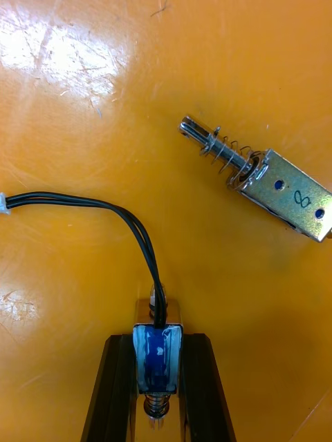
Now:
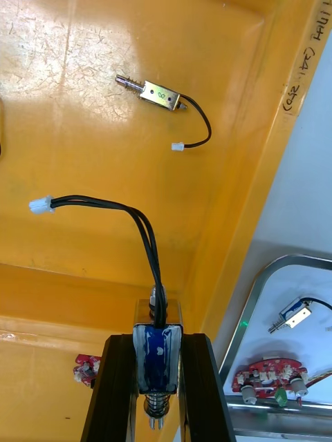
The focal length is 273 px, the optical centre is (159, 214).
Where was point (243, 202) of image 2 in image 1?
out of view
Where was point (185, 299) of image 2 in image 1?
out of view
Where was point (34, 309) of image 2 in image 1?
out of view
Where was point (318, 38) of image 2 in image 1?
out of view
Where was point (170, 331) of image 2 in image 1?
moved
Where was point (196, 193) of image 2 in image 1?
[287, 397]
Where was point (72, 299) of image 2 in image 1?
out of view
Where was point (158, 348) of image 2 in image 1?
moved
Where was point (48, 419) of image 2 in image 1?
out of view
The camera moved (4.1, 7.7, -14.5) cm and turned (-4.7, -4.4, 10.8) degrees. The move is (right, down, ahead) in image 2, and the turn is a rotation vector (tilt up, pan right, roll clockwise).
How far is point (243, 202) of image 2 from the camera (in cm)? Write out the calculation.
Same point in image 1: out of view, so can't triangulate
Depth ≈ 20.0 cm
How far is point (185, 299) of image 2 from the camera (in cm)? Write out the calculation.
Same point in image 1: out of view, so can't triangulate
Depth ≈ 28.8 cm
